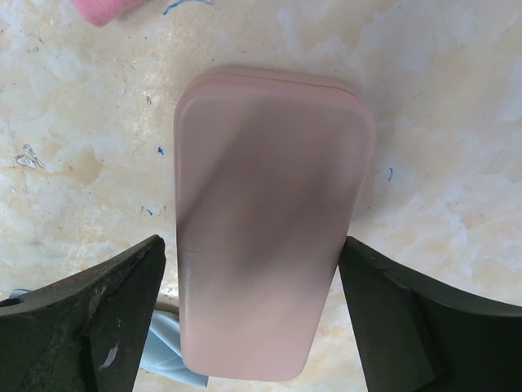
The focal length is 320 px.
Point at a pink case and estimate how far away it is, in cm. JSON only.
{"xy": [274, 146], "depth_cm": 10.9}
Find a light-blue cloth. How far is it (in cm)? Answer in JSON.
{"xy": [161, 359], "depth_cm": 19.6}
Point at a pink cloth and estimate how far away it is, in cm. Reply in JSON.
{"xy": [99, 12], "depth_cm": 10.1}
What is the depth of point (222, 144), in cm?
10.8
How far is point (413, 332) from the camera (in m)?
0.080
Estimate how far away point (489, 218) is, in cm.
15.6
